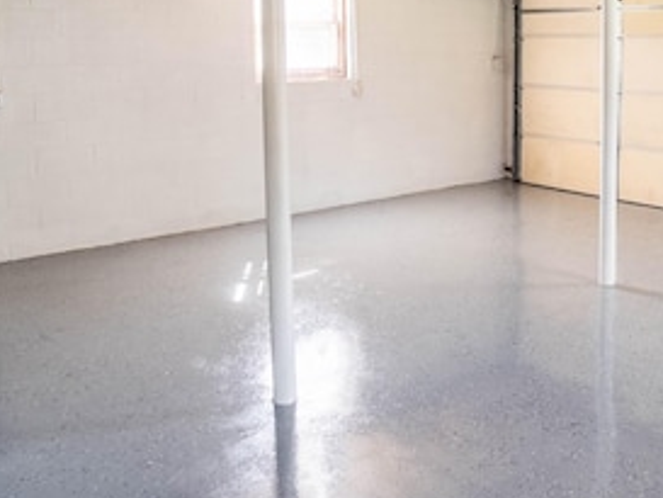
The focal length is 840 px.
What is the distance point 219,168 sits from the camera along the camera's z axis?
20.8 ft

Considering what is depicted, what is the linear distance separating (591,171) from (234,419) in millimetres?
4857

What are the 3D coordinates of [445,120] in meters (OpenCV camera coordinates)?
(1.03, -1.16, 7.50)

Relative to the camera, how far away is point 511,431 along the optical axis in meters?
3.00

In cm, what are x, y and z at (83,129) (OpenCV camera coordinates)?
(-155, -79, 575)

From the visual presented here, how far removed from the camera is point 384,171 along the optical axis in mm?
7205

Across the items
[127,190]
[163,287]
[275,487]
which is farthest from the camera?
[127,190]

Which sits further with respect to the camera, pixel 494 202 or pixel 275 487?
pixel 494 202

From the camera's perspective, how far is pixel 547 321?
405cm

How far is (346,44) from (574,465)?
4.72 meters

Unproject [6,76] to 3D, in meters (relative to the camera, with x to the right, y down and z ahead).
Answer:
(-1.90, -1.06, 5.42)

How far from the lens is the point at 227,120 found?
6.29 metres

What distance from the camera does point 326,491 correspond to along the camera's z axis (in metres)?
2.73

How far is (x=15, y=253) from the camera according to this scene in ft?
18.6

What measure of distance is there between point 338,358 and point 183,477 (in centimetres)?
103

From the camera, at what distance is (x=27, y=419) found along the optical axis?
342 cm

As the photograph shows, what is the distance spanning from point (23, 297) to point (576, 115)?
4631mm

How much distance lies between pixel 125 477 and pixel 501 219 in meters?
3.98

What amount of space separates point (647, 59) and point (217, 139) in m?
3.46

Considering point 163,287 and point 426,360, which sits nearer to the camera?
point 426,360

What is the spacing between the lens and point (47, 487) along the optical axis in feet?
9.59

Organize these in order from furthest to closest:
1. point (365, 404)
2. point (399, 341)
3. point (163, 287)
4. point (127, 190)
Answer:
point (127, 190) > point (163, 287) > point (399, 341) > point (365, 404)

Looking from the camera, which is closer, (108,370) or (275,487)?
(275,487)
